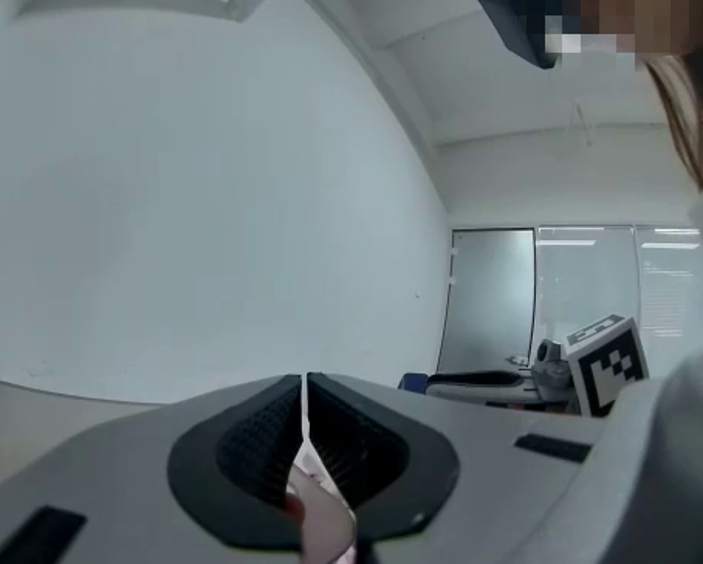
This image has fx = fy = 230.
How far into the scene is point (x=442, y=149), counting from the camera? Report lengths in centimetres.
268.6

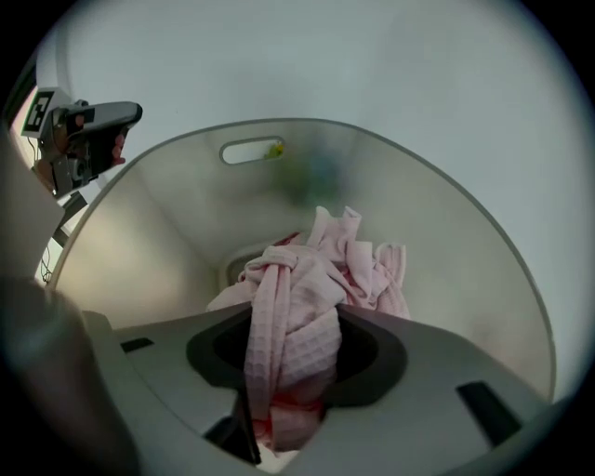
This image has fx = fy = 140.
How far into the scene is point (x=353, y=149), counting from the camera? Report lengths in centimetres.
16.6

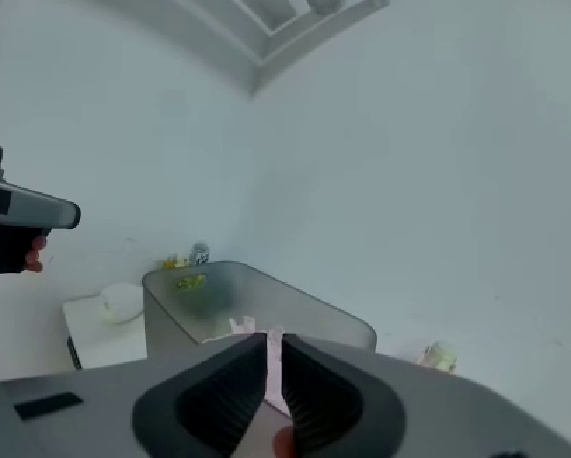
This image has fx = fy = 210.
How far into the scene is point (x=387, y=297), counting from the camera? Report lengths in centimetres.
57.1

